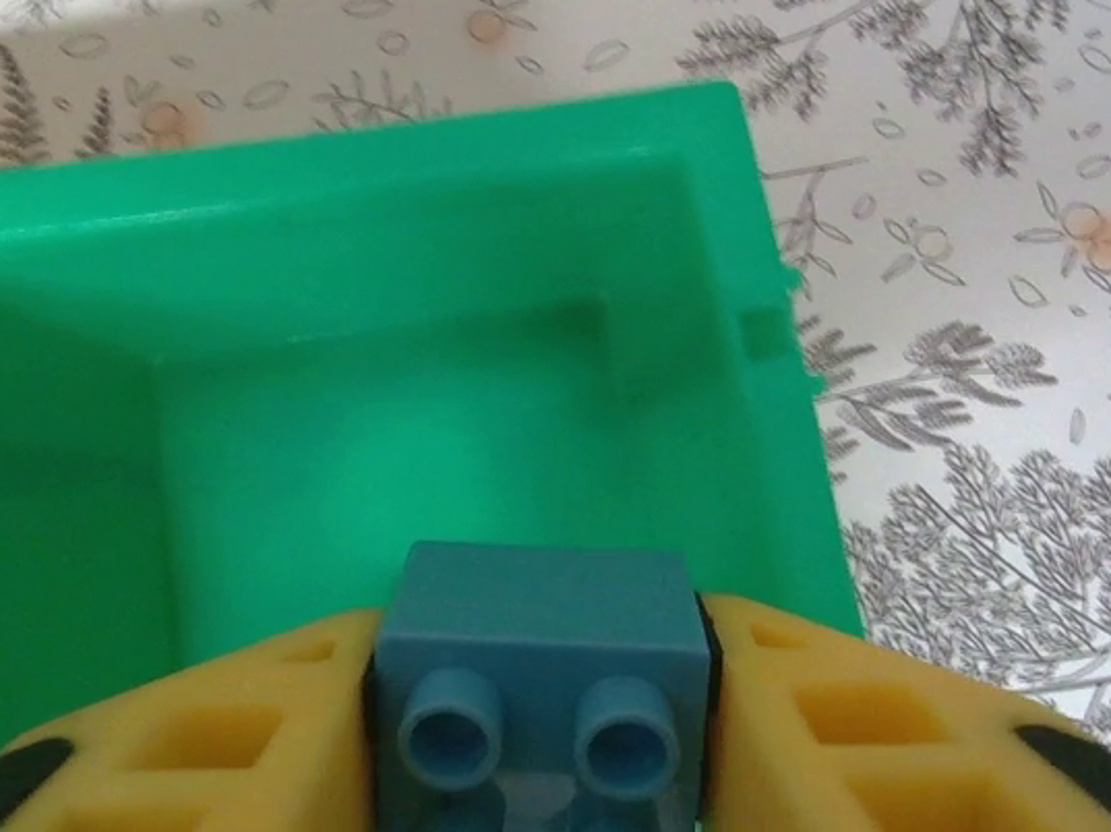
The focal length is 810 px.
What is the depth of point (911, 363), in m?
0.181
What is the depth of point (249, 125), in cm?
18.7
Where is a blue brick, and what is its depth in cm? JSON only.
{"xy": [538, 636], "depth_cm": 7.6}
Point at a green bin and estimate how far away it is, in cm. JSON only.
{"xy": [377, 439], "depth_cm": 17.1}
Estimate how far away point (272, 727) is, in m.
0.066
